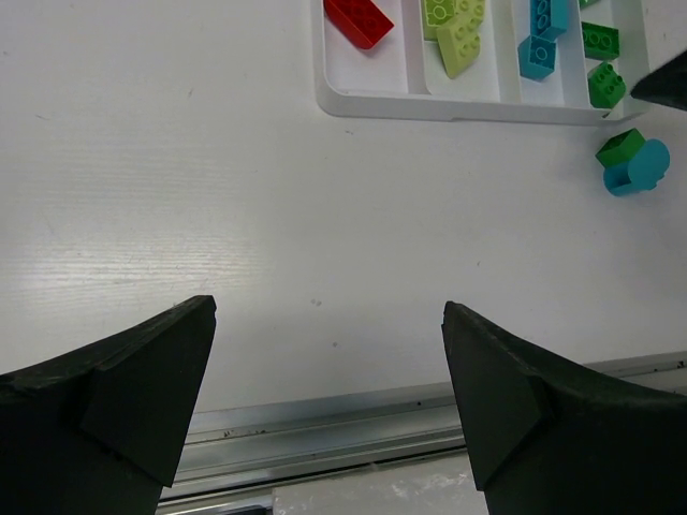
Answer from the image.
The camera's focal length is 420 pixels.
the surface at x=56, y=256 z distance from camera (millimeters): 326
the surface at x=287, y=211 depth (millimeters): 372
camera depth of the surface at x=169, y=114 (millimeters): 355
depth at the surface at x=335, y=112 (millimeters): 383
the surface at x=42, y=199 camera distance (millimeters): 328
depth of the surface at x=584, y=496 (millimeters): 67
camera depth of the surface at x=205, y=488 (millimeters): 342
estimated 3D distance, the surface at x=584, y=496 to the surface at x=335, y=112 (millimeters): 364
